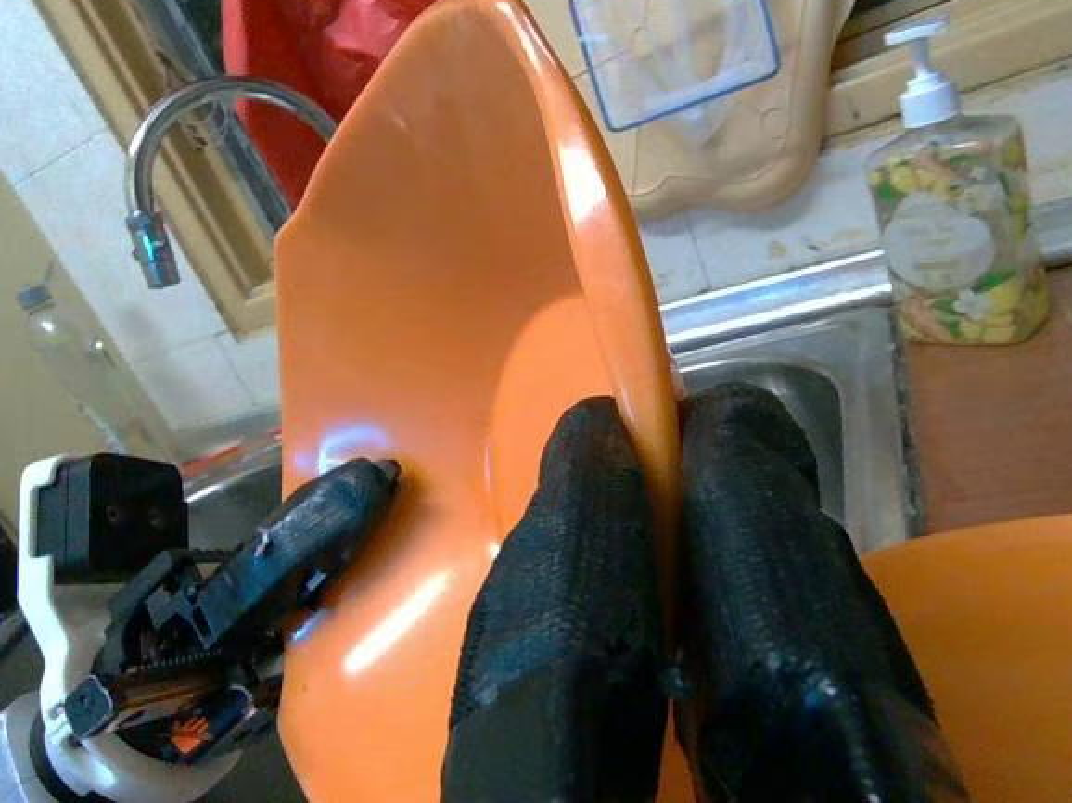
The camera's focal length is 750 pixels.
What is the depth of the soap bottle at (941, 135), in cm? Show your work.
Physical size ~ 18.0 cm
Opposite edges: (922, 22), (976, 344)
Size in pixels = sqrt((976 - 922)**2 + (344 - 22)**2) = 326 px
Distance from the camera = focal length * physical size / size in pixels = 750 * 18.0 / 326 = 41.4 cm
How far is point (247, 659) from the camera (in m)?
0.229
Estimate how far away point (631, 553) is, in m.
0.066
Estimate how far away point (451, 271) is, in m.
0.214
